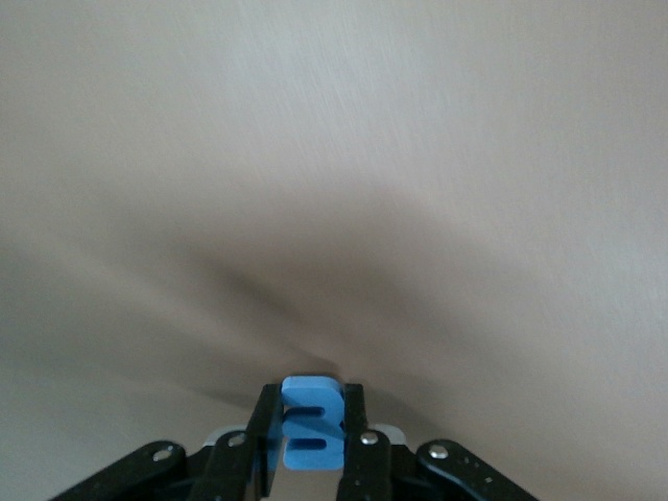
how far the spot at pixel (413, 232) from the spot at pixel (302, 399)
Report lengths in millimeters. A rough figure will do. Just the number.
74
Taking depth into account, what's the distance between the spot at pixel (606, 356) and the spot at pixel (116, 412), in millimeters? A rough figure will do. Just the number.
203
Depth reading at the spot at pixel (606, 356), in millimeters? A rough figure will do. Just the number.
163
